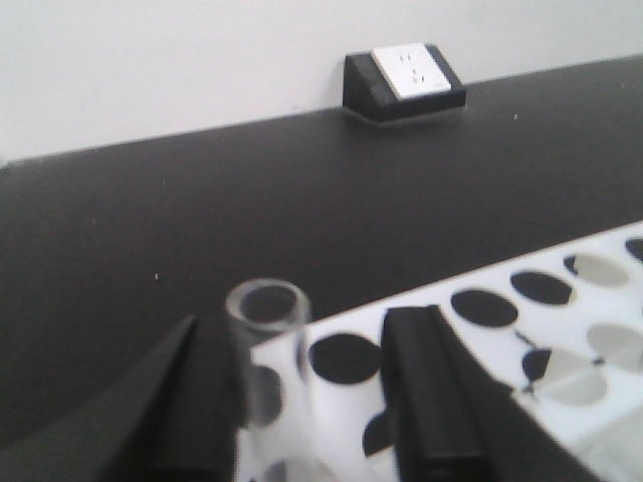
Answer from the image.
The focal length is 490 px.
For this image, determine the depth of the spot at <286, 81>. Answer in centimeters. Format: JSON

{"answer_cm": 64.2}

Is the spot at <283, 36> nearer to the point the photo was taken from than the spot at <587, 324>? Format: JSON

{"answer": false}

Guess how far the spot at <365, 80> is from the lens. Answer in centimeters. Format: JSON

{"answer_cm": 64.0}

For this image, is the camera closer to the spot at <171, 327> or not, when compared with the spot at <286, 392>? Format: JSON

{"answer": false}

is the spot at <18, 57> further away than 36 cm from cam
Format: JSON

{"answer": true}

